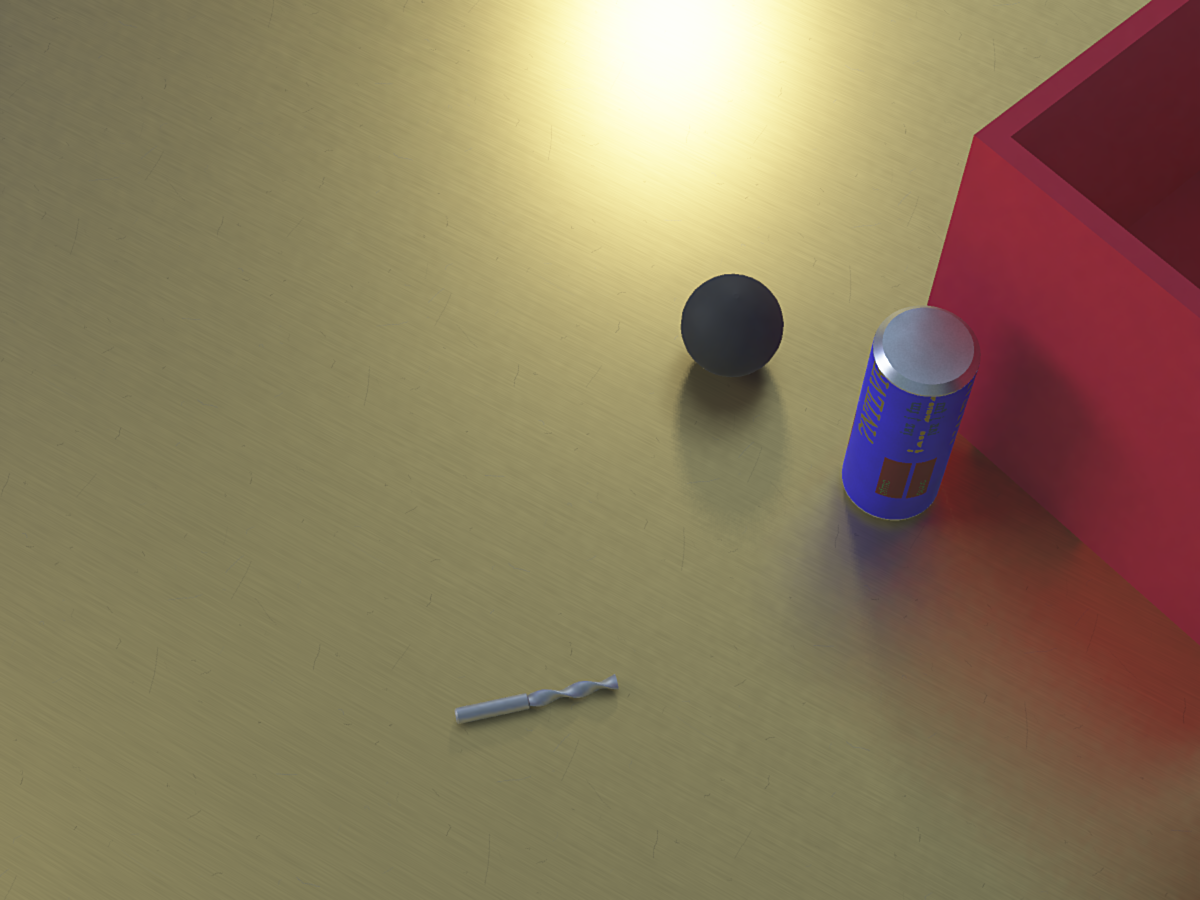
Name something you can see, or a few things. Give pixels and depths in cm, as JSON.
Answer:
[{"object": "can", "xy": [909, 411], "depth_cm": 105.6}]

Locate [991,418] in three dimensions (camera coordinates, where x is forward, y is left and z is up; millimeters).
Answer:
(1148, -209, 17)

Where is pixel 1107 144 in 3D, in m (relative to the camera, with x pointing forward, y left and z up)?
(1.119, -0.265, 0.159)

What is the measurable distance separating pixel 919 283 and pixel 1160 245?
14.5 cm

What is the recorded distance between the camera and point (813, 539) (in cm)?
114.7

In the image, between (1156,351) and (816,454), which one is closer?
(1156,351)

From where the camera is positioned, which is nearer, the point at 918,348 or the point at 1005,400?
the point at 918,348

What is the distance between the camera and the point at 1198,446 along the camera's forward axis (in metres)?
1.02

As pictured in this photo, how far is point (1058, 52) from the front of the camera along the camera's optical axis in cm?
132.5

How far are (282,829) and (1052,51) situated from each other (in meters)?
0.67

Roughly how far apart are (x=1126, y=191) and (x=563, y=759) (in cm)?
45.0

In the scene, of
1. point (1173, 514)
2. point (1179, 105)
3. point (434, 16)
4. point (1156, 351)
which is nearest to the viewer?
point (1156, 351)

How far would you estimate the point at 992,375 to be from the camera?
3.679ft

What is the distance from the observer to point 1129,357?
3.339 ft

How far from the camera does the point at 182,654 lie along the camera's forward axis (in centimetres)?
110.3

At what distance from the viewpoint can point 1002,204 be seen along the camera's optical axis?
102.4 centimetres

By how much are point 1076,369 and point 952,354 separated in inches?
2.51

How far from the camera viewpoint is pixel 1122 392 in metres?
1.04
